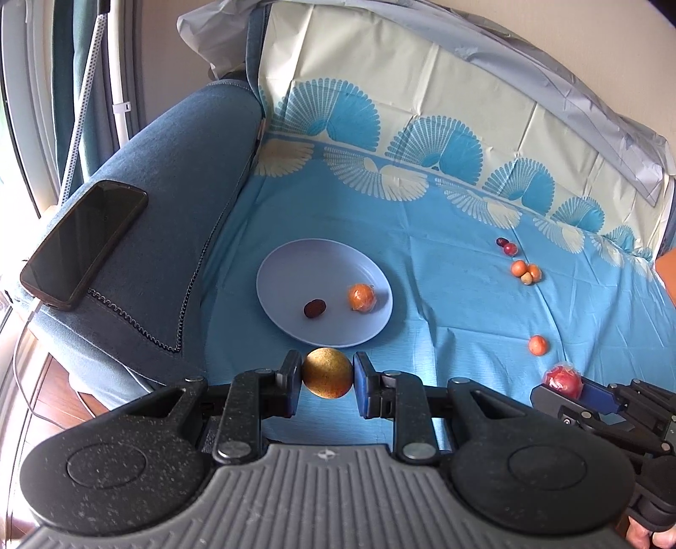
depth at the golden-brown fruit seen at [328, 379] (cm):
13
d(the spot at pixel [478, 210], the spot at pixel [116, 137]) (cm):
102
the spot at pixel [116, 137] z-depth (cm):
69
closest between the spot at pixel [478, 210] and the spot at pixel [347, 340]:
spot at pixel [347, 340]
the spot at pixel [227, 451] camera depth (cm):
6
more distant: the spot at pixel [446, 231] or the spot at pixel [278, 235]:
spot at pixel [446, 231]
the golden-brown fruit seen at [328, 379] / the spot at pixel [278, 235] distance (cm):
42
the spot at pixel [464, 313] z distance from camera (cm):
49
